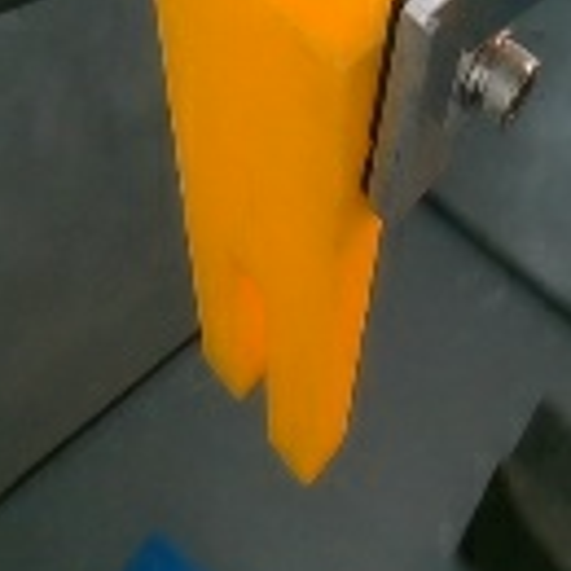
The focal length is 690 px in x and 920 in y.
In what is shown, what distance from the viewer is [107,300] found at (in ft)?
1.53

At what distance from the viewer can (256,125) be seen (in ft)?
0.44

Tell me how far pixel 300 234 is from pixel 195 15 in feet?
0.13

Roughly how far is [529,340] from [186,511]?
313mm

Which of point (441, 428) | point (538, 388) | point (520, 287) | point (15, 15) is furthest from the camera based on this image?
point (520, 287)

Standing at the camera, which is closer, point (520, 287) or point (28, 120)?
point (28, 120)

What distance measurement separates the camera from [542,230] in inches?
24.47

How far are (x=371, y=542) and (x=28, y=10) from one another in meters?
0.34

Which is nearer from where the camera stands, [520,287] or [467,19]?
[467,19]

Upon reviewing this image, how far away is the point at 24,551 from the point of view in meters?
0.41

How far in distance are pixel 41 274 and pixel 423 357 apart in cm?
29.5

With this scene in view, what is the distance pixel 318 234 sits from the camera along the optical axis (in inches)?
5.47

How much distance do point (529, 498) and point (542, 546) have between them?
0.268ft

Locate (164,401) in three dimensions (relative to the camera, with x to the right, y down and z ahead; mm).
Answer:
(-85, 61, 487)

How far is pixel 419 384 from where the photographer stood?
540 millimetres

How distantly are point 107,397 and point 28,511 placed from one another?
0.07 metres

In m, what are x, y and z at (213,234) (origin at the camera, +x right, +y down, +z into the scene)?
(-0.019, -0.010, 0.179)

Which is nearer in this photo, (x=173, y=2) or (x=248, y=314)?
(x=173, y=2)

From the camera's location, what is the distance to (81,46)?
45.8 cm

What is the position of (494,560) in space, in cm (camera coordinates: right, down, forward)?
(12.9, 12.7, 44.3)

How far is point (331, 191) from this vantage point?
0.13m

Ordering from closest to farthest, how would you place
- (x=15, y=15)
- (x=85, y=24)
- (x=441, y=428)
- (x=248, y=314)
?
(x=248, y=314) < (x=15, y=15) < (x=85, y=24) < (x=441, y=428)

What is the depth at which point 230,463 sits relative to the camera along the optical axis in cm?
47.0
